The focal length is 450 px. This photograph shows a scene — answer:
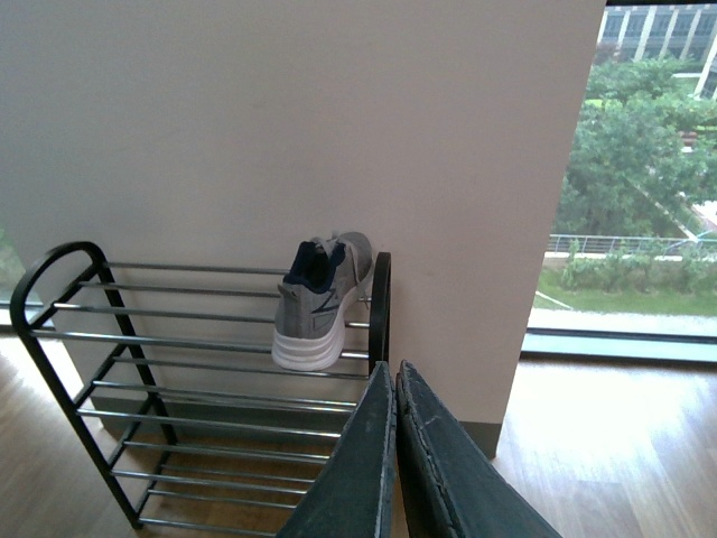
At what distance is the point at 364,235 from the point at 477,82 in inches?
10.34

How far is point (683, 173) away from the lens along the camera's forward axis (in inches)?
39.68

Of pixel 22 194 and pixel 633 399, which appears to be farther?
pixel 633 399

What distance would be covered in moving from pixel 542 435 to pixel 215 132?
37.90 inches

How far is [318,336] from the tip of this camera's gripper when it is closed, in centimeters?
39.6

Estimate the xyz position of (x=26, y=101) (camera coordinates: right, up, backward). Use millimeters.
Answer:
(-463, 241, -615)

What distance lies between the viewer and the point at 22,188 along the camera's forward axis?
2.276 feet

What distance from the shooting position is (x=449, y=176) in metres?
0.62

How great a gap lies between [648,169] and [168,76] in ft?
3.31

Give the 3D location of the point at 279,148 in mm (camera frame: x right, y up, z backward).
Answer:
(-111, 176, -622)

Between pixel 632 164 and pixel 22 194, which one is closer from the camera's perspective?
pixel 22 194

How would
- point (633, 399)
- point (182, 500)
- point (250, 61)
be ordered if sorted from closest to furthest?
1. point (250, 61)
2. point (182, 500)
3. point (633, 399)

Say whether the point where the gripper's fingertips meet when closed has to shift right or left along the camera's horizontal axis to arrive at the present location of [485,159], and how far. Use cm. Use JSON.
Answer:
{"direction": "right", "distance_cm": 16.5}

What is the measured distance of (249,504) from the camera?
36.06 inches

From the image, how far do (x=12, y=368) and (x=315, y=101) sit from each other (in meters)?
1.26

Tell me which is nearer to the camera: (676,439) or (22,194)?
(22,194)

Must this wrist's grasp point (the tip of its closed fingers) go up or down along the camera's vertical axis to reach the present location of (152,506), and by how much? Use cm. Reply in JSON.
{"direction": "down", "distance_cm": 45.8}

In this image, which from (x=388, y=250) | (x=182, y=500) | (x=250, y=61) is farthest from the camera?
(x=182, y=500)

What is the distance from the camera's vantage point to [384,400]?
82 mm

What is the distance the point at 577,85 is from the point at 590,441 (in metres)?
0.84

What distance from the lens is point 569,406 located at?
112.4 cm

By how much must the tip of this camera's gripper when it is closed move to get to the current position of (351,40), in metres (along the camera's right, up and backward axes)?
(-0.017, 0.306, -0.438)

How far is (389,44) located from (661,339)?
4.009ft

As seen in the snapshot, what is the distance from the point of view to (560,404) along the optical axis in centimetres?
113.1

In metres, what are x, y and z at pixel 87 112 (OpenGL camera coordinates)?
(-0.378, 0.226, -0.617)

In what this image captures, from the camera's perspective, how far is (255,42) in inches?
21.57

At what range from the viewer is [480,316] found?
29.86 inches
